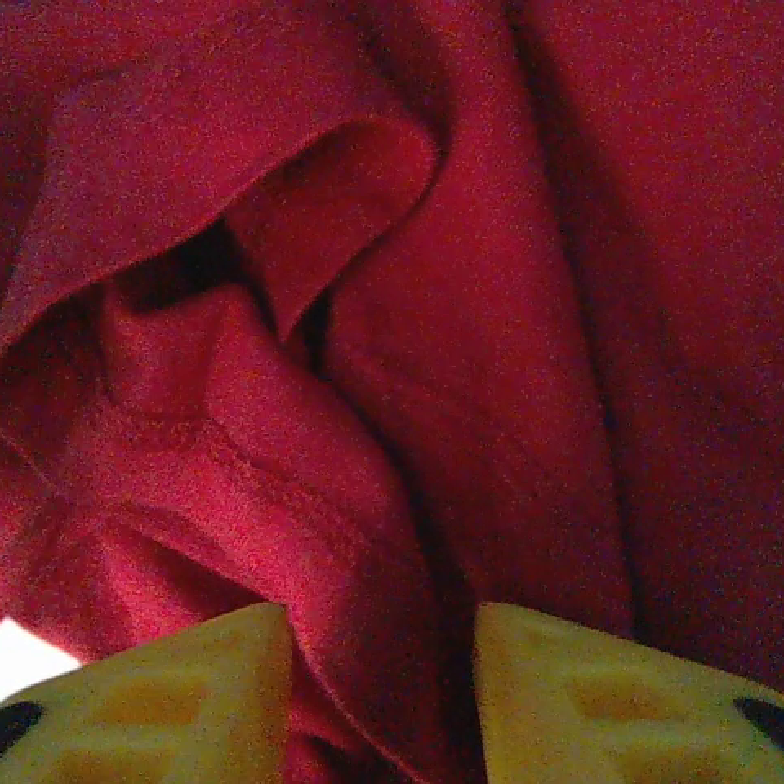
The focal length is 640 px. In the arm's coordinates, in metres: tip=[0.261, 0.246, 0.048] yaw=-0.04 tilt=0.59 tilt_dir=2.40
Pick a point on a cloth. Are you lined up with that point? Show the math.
Cloth: pixel (400, 314)
Where the gripper would land: (401, 618)
Gap right in the image ≈ -0.003 m
Gap up in the image ≈ 0.046 m
Image right, in the arm's axes = (cos(yaw), sin(yaw)) = (cos(-0.04), sin(-0.04)) = (0.999, -0.040)
Image up, in the arm's axes = (-sin(yaw), cos(yaw)) = (0.040, 0.999)
Move = gap right · image right + gap up · image up = -0.003 · (0.999, -0.040) + 0.046 · (0.040, 0.999) = (-0.001, 0.046) m
Goal = tip + move = (0.261, 0.246) + (-0.001, 0.046) = (0.260, 0.292) m
Distance to move = √((-0.001)² + 0.046²) = 0.046 m
Lined up (within 0.02 m)? 0.046 ≥ 0.02, so no
